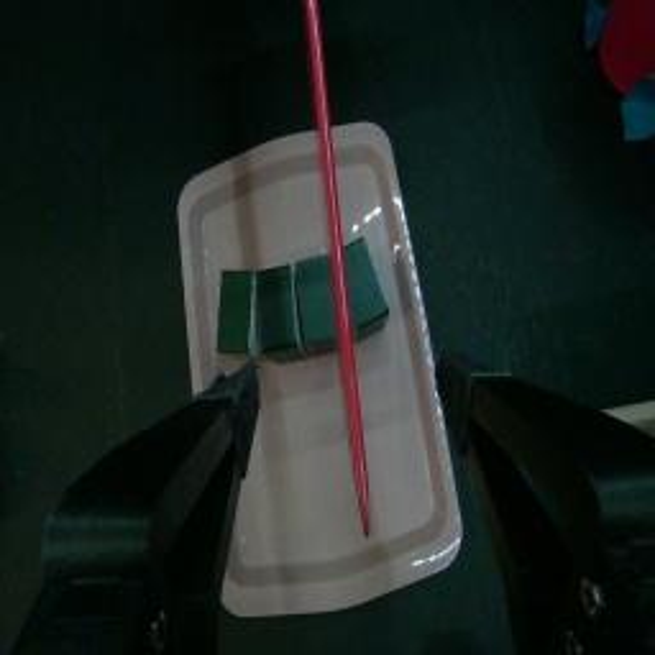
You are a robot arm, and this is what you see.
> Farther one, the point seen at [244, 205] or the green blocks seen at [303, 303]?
point seen at [244, 205]
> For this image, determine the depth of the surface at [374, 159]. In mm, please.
273
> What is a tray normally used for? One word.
Holding
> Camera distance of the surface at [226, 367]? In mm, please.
270
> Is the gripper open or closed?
The gripper is open.
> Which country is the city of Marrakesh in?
Marrakesh is in Morocco.
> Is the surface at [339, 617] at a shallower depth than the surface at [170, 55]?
Yes.
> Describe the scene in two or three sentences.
A pale rectangular tray sits on a dark green surface, with a row of green blocks inside it. A long, thin red stick with a tapered tip extends over the tray from the top of the view. Dark gripper fingers reach in from the lower left and right, and something red and blue is partly visible in the top right corner.
